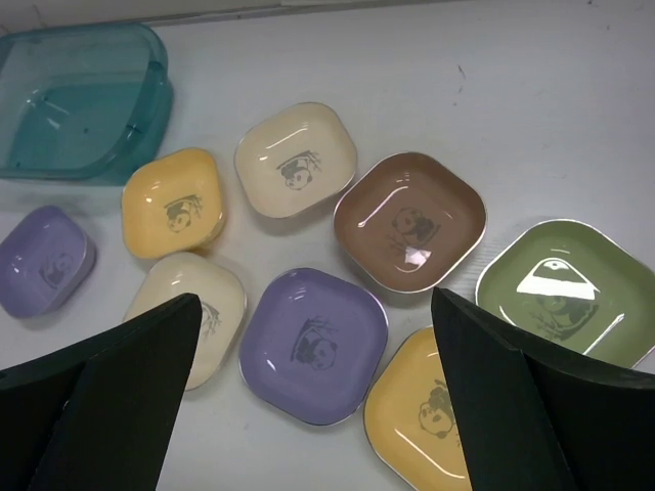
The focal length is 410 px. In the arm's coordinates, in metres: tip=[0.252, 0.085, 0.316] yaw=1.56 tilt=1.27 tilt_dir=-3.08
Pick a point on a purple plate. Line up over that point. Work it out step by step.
Purple plate: at (314, 338)
Spot straight below the gripper: (393, 371)
Offset right in the image ≈ -0.085 m
Offset up in the image ≈ 0.039 m
Image right, in the arm's axes = (cos(yaw), sin(yaw)) = (cos(1.56), sin(1.56)) = (0.011, 1.000)
Image up, in the arm's axes = (-sin(yaw), cos(yaw)) = (-1.000, 0.011)
Move = offset right · image right + offset up · image up = -0.085 · (0.011, 1.000) + 0.039 · (-1.000, 0.011) = (-0.040, -0.085) m
Goal = tip + move = (0.252, 0.085) + (-0.040, -0.085) = (0.212, 0.000) m
Distance to move = √((-0.040)² + (-0.085)²) = 0.094 m
Lined up already (within 0.02 m)? 0.094 ≥ 0.02, so no
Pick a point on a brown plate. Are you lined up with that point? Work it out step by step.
Brown plate: at (410, 220)
Spot straight below the gripper: (393, 371)
Offset right in the image ≈ 0.029 m
Offset up in the image ≈ 0.165 m
Image right, in the arm's axes = (cos(yaw), sin(yaw)) = (cos(1.56), sin(1.56)) = (0.011, 1.000)
Image up, in the arm's axes = (-sin(yaw), cos(yaw)) = (-1.000, 0.011)
Move = offset right · image right + offset up · image up = 0.029 · (0.011, 1.000) + 0.165 · (-1.000, 0.011) = (-0.165, 0.031) m
Goal = tip + move = (0.252, 0.085) + (-0.165, 0.031) = (0.087, 0.116) m
Distance to move = √((-0.165)² + 0.031²) = 0.168 m
Lined up (within 0.02 m)? 0.168 ≥ 0.02, so no
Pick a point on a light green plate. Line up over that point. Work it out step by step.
Light green plate: at (563, 283)
Spot straight below the gripper: (393, 371)
Offset right in the image ≈ 0.172 m
Offset up in the image ≈ 0.079 m
Image right, in the arm's axes = (cos(yaw), sin(yaw)) = (cos(1.56), sin(1.56)) = (0.011, 1.000)
Image up, in the arm's axes = (-sin(yaw), cos(yaw)) = (-1.000, 0.011)
Move = offset right · image right + offset up · image up = 0.172 · (0.011, 1.000) + 0.079 · (-1.000, 0.011) = (-0.077, 0.173) m
Goal = tip + move = (0.252, 0.085) + (-0.077, 0.173) = (0.175, 0.258) m
Distance to move = √((-0.077)² + 0.173²) = 0.189 m
Lined up already (within 0.02 m)? 0.189 ≥ 0.02, so no
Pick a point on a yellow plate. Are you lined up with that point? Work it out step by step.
Yellow plate: at (174, 212)
Spot straight below the gripper: (393, 371)
Offset right in the image ≈ -0.280 m
Offset up in the image ≈ 0.215 m
Image right, in the arm's axes = (cos(yaw), sin(yaw)) = (cos(1.56), sin(1.56)) = (0.011, 1.000)
Image up, in the arm's axes = (-sin(yaw), cos(yaw)) = (-1.000, 0.011)
Move = offset right · image right + offset up · image up = -0.280 · (0.011, 1.000) + 0.215 · (-1.000, 0.011) = (-0.218, -0.278) m
Goal = tip + move = (0.252, 0.085) + (-0.218, -0.278) = (0.034, -0.193) m
Distance to move = √((-0.218)² + (-0.278)²) = 0.353 m
Lined up (within 0.02 m)? 0.353 ≥ 0.02, so no
